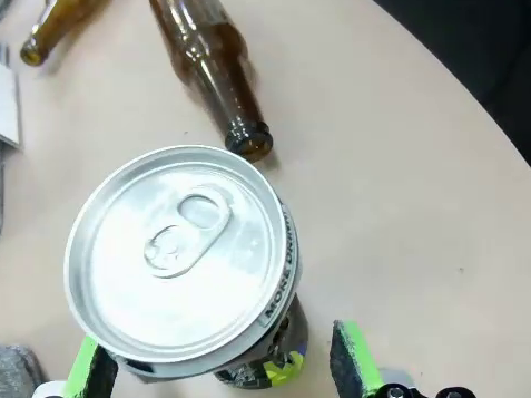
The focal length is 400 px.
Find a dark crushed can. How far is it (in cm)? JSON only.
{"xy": [184, 270], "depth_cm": 9.3}
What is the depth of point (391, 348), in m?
0.19
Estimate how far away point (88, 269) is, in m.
0.10
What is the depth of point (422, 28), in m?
0.29
